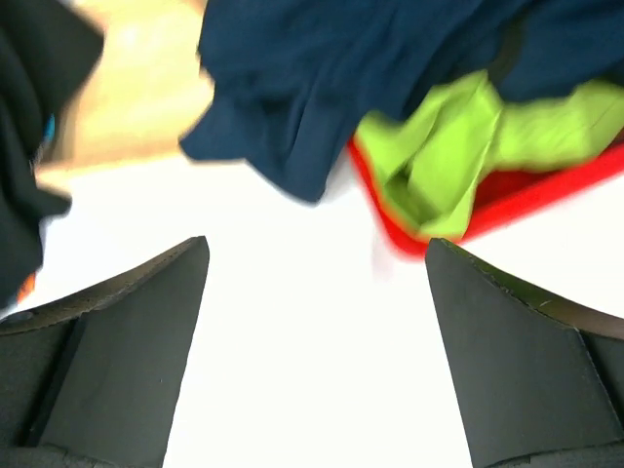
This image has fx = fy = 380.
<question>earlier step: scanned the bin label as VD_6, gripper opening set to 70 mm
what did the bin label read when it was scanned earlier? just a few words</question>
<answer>it read VD_6</answer>
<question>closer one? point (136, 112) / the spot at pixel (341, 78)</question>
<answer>spot at pixel (341, 78)</answer>
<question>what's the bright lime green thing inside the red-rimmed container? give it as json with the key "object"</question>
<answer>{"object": "cloth"}</answer>
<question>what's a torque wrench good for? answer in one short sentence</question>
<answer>it tightens a bolt or nut to a set torque.</answer>
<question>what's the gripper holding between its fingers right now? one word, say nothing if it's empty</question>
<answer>nothing</answer>
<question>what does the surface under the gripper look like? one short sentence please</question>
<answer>it's a plain, bright white surface.</answer>
